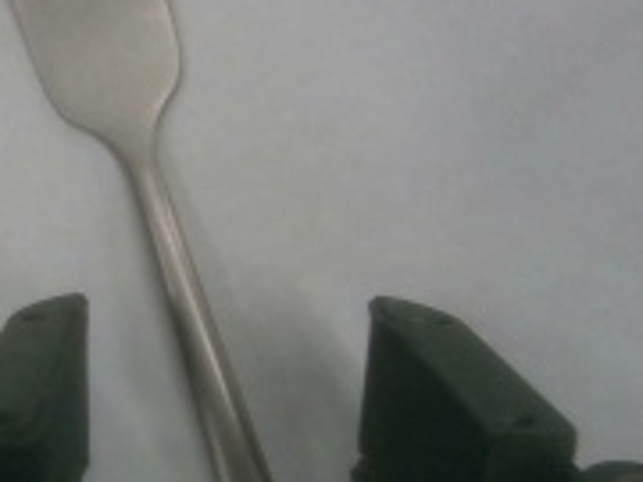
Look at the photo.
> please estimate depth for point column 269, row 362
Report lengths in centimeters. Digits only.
12.6
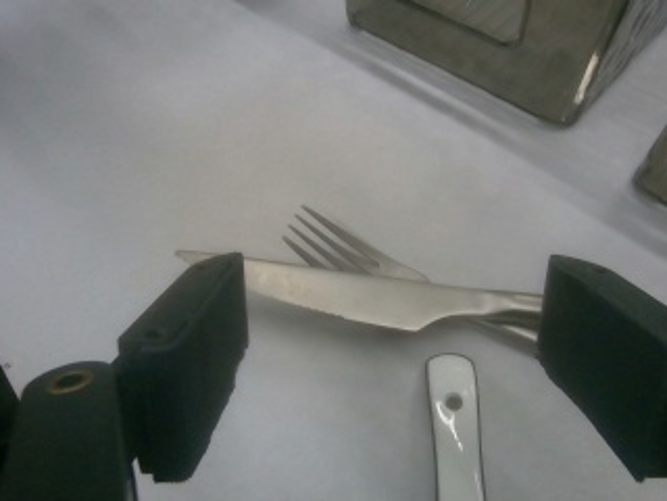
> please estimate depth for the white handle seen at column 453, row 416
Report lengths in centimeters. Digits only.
14.7
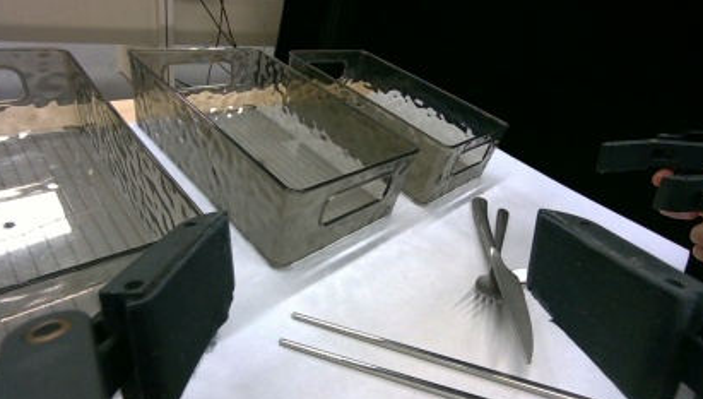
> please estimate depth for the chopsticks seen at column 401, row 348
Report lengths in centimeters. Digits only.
25.5
